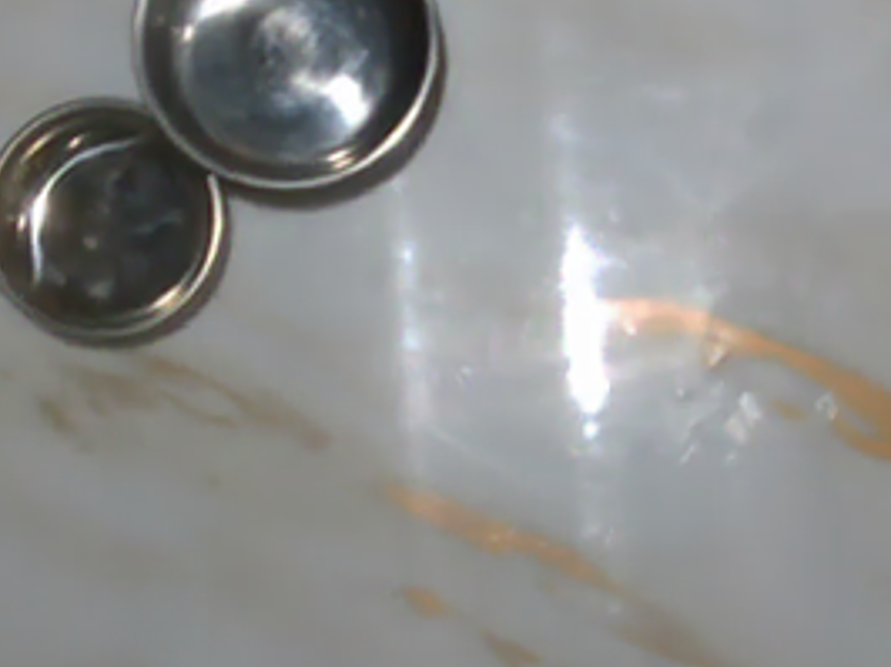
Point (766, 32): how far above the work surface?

0.0 cm

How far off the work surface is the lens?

39.9 cm

